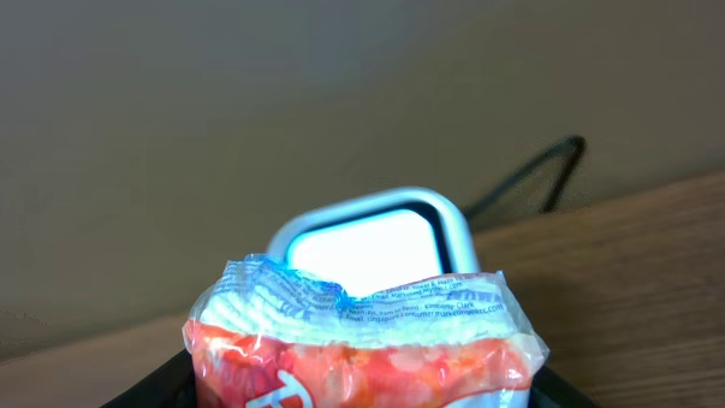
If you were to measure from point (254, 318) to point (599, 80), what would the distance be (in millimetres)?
230

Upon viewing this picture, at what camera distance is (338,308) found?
74 millimetres

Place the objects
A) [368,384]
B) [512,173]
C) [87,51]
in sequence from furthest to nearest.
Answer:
[512,173] > [87,51] > [368,384]

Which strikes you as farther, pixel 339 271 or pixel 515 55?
pixel 515 55

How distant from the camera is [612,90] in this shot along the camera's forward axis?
0.726ft

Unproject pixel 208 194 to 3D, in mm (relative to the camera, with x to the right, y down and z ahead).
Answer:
(-102, -6, 256)

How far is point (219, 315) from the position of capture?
7.1cm

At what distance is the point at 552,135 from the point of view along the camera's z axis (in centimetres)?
23.6

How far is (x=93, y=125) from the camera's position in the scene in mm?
227

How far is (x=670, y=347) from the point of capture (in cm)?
18.1

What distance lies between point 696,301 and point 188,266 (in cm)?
31.2

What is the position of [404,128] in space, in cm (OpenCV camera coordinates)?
(2.5, -4.5, 23.2)

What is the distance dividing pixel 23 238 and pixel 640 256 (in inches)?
15.95

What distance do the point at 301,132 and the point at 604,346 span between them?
7.68 inches

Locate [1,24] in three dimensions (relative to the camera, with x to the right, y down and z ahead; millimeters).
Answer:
(-185, -92, 194)

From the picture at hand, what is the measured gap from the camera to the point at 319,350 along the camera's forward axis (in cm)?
6.6

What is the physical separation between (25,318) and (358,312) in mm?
386

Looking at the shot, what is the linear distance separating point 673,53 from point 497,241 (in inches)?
5.62

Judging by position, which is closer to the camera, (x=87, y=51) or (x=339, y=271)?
(x=339, y=271)

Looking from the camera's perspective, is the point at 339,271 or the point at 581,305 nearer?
the point at 339,271

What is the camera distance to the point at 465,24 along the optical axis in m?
0.200

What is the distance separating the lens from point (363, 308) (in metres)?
0.074

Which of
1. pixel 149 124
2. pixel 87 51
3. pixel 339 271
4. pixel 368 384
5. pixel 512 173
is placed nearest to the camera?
pixel 368 384
